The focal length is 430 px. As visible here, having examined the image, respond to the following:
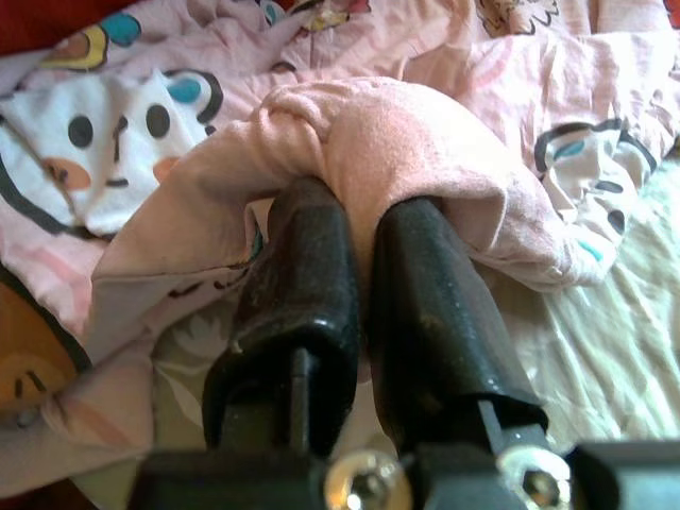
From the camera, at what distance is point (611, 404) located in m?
0.32

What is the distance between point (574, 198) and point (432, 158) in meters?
0.35

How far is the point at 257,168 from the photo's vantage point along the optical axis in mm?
94

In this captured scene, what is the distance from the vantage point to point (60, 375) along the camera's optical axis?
0.893 ft

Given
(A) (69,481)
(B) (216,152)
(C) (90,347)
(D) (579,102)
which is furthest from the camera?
(D) (579,102)

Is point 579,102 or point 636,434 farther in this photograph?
point 579,102

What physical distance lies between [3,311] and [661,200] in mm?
554

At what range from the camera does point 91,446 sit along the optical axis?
0.29 metres

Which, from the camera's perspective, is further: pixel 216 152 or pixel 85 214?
pixel 85 214

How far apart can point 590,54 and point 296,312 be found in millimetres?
482

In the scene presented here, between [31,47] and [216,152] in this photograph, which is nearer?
[216,152]

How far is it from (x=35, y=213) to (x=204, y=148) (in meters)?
0.23

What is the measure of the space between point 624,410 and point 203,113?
0.40 meters

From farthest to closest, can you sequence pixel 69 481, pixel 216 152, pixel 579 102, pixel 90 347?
pixel 579 102
pixel 69 481
pixel 90 347
pixel 216 152

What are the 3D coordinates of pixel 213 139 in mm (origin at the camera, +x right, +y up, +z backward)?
(-29, 27, -102)

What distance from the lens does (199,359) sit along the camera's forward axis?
31.6cm

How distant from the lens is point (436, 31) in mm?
500

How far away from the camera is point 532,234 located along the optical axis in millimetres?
107

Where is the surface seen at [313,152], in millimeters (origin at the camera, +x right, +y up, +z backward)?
(-4, 20, -85)

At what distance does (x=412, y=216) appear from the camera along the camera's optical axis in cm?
6.7

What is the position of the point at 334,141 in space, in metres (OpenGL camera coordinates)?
(0.000, 0.022, -0.084)

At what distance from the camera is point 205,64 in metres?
0.43

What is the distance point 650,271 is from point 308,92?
40.1 centimetres
